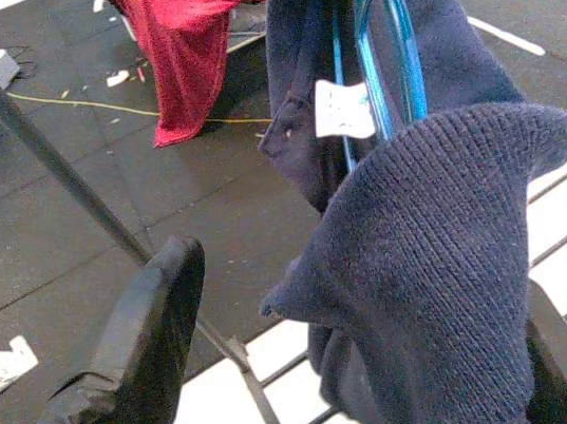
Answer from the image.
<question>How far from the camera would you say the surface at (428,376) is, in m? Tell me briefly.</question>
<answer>The surface at (428,376) appears at a camera distance of 0.063 m.</answer>
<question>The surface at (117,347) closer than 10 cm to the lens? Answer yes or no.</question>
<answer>Yes</answer>
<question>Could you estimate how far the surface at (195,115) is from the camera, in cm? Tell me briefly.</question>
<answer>The distance between the lens and the surface at (195,115) is 121.3 cm.</answer>
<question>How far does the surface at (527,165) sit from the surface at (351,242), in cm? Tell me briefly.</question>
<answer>Between the surface at (351,242) and the surface at (527,165), the distance is 2.9 cm.</answer>
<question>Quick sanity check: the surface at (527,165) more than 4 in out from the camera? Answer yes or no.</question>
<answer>No</answer>
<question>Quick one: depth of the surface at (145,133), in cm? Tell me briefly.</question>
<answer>From where the picture was taken, the surface at (145,133) is about 130.7 cm away.</answer>
